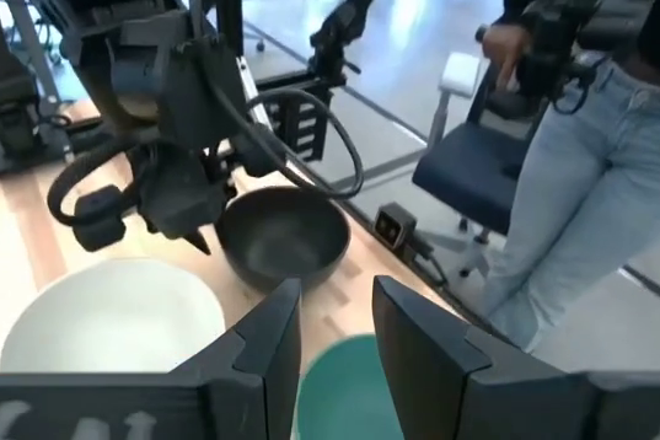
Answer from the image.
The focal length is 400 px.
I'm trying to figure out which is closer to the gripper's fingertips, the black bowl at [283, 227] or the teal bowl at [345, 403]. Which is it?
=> the teal bowl
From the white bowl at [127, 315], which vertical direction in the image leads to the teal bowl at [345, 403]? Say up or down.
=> down
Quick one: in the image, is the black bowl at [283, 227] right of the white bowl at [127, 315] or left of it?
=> right
